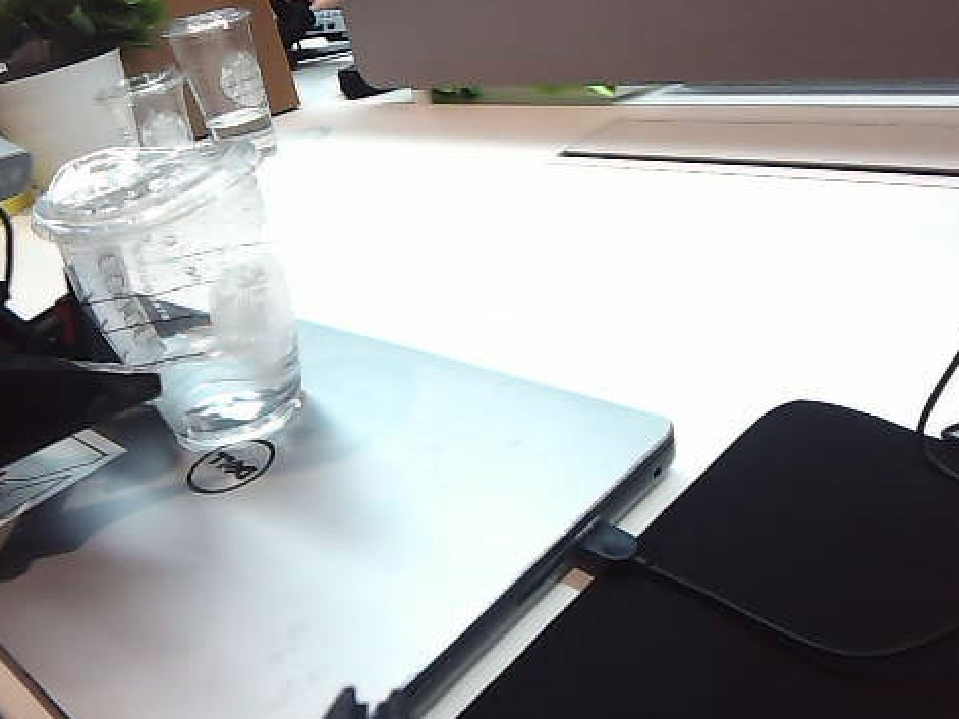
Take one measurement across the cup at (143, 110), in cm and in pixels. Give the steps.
Real span ≈ 7.4 cm
Edges: (111, 116), (183, 105)
Span in the image = √((183 - 111)² + (116 - 105)²) = 73 px
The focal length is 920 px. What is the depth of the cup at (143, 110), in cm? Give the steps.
Distance = focal length · real span / span in the image = 920 · 7.4 / 73 = 93.3 cm
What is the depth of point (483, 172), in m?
0.78
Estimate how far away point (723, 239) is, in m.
0.56
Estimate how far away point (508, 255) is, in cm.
61.4
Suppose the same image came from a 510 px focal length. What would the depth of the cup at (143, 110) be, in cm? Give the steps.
Distance = focal length · real span / span in the image = 510 · 7.4 / 73 = 51.7 cm
